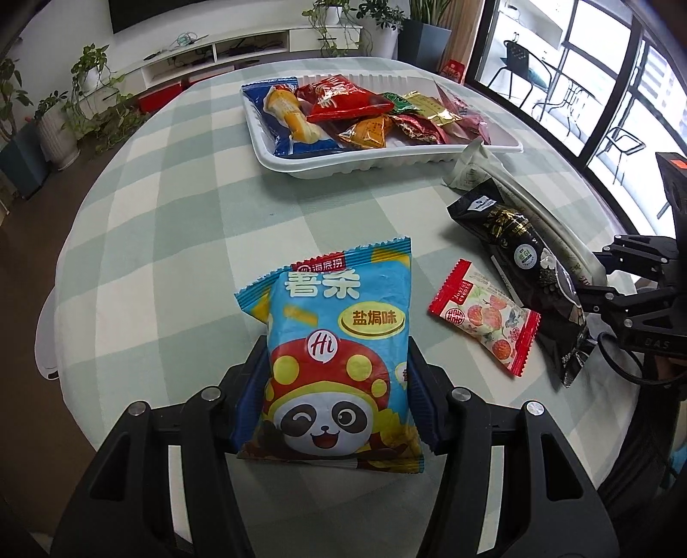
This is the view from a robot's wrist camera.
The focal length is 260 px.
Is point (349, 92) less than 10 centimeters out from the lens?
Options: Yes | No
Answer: No
